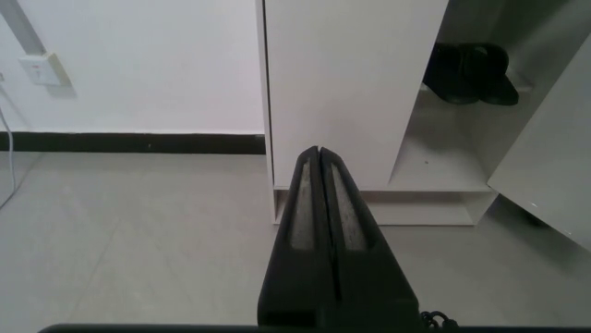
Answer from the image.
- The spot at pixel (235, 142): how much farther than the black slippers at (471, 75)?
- 0.331 m
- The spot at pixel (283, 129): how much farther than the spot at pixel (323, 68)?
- 0.072 m
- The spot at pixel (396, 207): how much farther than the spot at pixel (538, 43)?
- 0.211 m
